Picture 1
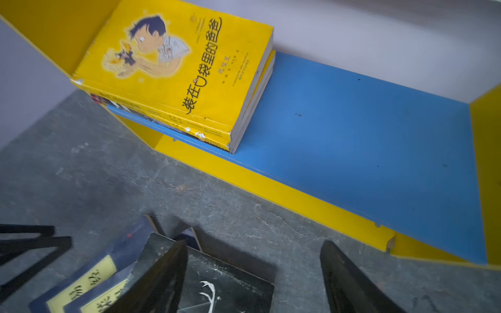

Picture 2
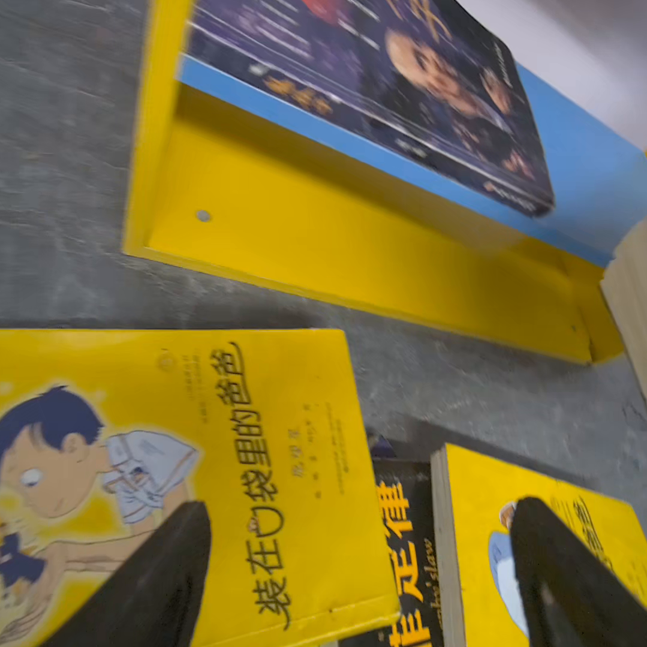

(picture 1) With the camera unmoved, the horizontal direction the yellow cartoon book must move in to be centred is right.
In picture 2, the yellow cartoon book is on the right.
